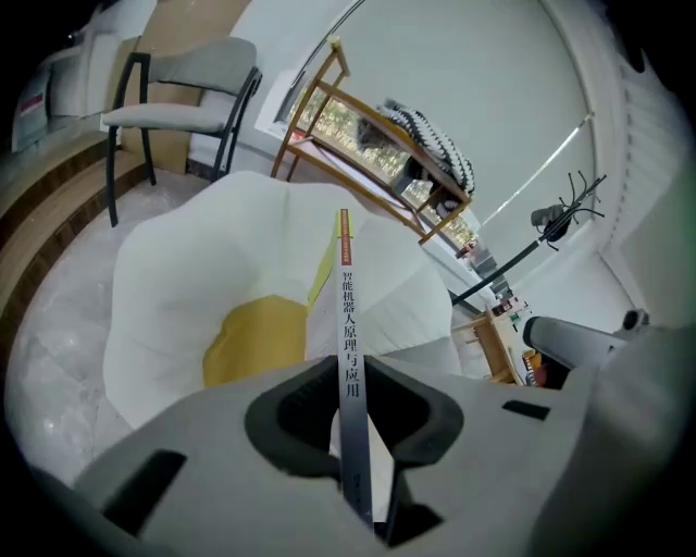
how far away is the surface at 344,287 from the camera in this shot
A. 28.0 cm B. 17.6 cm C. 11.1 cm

C.

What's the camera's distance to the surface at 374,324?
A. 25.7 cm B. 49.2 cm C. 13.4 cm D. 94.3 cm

B.

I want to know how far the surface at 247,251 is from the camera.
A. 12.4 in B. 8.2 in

A.

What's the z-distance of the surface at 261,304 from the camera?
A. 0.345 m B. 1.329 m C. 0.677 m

A.

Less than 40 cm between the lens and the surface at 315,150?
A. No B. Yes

A.

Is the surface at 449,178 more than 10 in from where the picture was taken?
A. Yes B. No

A.

